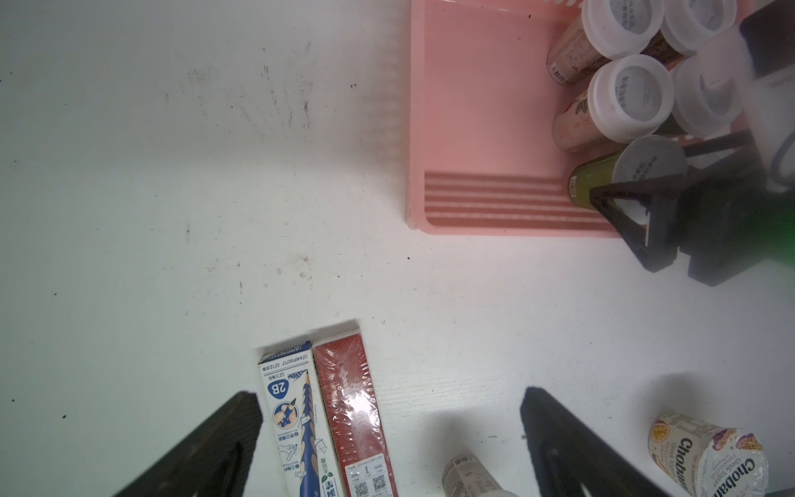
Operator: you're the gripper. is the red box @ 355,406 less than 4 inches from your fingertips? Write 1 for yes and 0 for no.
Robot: 0
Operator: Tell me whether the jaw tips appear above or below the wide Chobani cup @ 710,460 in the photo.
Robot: Above
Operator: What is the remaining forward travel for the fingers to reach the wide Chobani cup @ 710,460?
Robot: 3.8 inches
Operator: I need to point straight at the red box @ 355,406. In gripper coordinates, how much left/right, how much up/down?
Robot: 1.4 inches left, 6.3 inches down
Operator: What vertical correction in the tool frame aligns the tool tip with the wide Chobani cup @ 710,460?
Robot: 8.7 inches down
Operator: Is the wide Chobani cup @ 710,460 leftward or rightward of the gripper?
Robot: Right
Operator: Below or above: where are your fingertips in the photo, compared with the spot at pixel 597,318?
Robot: Below
